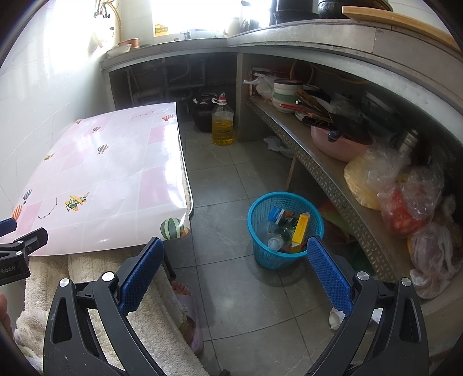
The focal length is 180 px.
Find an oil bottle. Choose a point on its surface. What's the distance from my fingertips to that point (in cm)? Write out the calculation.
Where the fingertips would meet: at (238, 239), depth ≈ 12.9 cm
Oil bottle: at (222, 114), depth ≈ 111.4 cm
Forward = object depth - fingertip depth = 111.4 - 12.9 = 98.5 cm
Right of the fingertips ≈ -9.9 cm
Down from the fingertips ≈ -55.0 cm
Distance = √(forward² + right² + down²) = √(98.5² + (-9.9)² + (-55.0)²) = 113.2 cm
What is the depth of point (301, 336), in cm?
43.1
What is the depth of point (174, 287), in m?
0.529
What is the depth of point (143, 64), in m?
0.924
